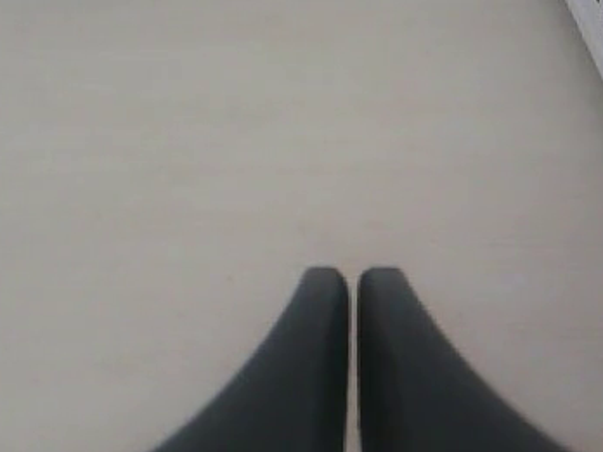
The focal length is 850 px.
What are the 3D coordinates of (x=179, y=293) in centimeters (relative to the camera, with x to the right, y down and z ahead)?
(-5.6, 3.1, 40.3)

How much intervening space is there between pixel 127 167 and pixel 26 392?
15.6 centimetres

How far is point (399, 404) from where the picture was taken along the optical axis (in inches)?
3.11

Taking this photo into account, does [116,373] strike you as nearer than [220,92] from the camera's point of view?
Yes

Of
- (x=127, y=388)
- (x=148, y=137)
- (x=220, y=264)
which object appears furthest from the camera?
(x=148, y=137)

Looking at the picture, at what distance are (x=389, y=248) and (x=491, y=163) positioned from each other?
0.091 metres

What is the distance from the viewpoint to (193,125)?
0.513 metres

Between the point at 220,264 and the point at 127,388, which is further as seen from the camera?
the point at 220,264

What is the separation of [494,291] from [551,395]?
6.0 centimetres

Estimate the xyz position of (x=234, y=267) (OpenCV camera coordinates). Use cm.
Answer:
(-3.2, 1.9, 41.3)

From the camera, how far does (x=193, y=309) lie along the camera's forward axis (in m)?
0.395

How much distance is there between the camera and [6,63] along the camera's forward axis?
0.590 m

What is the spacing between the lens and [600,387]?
0.344 metres

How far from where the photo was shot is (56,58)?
0.592 meters

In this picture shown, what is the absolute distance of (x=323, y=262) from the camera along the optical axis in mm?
410

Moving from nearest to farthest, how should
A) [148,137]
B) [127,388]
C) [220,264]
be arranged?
[127,388], [220,264], [148,137]

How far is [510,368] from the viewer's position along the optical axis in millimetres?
354

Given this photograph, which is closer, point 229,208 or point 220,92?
point 229,208

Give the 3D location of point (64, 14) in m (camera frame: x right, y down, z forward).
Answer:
(-0.178, -0.160, 0.646)

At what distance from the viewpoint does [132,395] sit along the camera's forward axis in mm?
359

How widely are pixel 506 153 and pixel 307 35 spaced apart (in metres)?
0.192

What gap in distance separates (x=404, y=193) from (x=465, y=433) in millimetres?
379

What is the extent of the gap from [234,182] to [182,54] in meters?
0.158
